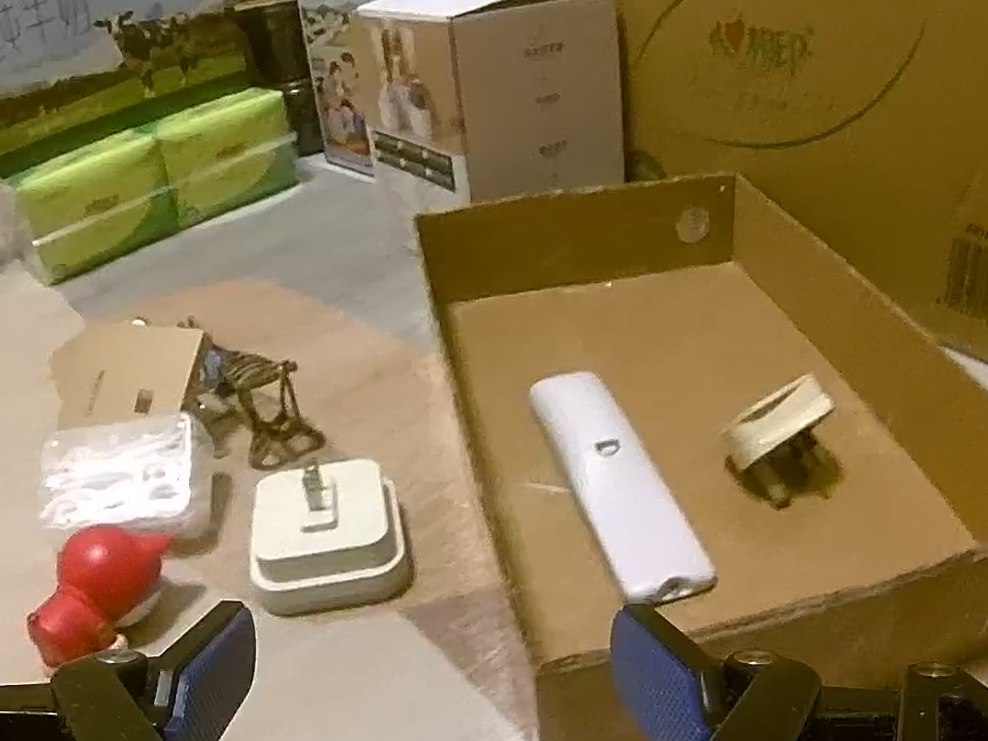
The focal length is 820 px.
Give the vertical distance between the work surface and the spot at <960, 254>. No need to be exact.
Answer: about 0.06 meters
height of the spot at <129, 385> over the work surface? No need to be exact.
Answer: about 0.04 meters
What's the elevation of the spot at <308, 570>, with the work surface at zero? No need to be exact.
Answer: about 0.02 meters
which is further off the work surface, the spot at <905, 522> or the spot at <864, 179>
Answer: the spot at <864, 179>
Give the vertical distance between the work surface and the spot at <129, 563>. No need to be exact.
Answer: about 0.03 meters
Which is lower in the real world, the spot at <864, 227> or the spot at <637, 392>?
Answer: the spot at <637, 392>
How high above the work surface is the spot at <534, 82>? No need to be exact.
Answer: about 0.13 meters
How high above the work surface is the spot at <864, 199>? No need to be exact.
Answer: about 0.08 meters
